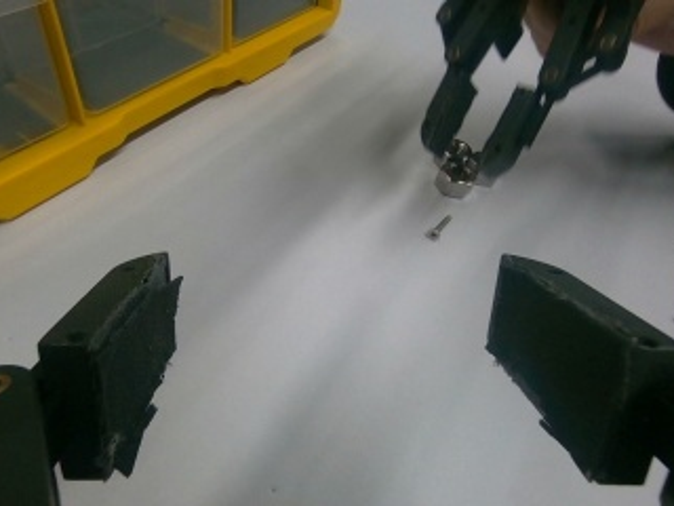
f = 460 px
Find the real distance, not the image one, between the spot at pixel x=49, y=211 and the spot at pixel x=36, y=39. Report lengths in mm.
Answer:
86mm
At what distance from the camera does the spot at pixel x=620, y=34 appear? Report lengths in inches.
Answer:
7.8in
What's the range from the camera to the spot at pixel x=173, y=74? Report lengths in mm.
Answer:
285mm
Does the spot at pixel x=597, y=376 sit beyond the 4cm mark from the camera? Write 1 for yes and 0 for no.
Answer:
1
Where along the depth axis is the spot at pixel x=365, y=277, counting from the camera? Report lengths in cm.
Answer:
23.8cm
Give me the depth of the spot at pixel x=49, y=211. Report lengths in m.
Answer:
0.232m
